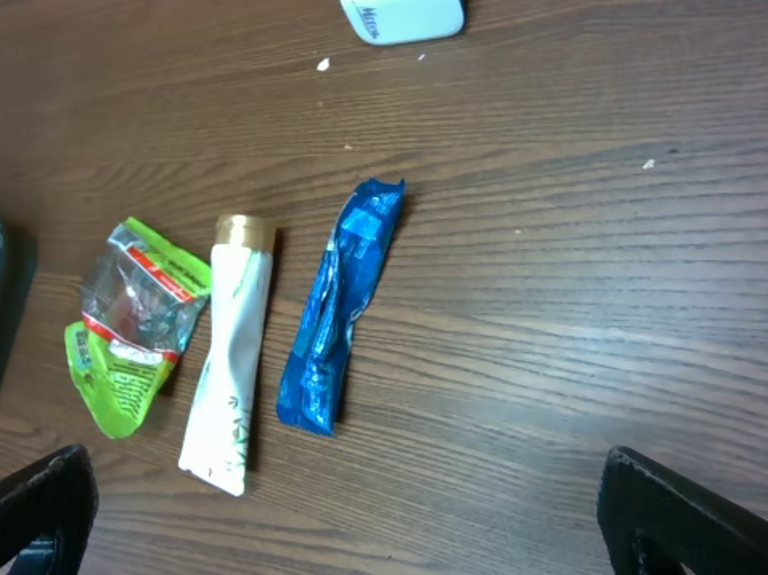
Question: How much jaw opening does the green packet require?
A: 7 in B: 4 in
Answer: B

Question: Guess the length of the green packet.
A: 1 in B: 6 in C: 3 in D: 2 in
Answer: B

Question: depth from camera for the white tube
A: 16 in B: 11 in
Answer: A

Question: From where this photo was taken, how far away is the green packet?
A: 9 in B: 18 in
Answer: B

